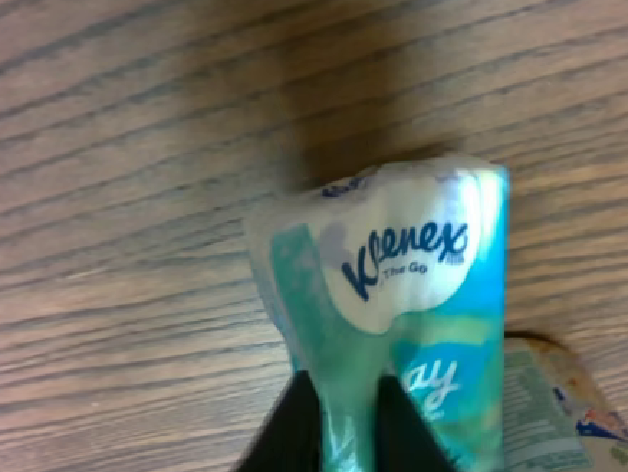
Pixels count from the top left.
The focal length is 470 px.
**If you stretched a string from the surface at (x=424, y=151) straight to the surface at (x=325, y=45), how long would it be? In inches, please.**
1.5 inches

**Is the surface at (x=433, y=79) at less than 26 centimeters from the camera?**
yes

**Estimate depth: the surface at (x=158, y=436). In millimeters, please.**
172 millimeters

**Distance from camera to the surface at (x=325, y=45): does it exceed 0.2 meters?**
no

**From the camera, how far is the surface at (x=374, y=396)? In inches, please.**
3.3 inches

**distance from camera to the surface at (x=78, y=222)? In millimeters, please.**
132 millimeters

